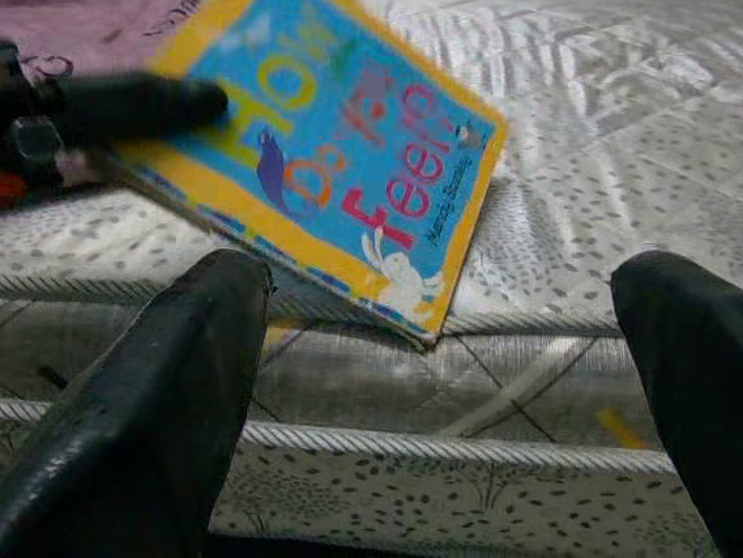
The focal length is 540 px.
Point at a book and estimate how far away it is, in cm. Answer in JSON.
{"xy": [349, 160], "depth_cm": 29.5}
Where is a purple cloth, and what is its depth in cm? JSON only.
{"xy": [85, 16], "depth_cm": 59.6}
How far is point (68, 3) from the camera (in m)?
0.632
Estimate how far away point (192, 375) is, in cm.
6.5
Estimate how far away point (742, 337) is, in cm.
6.7
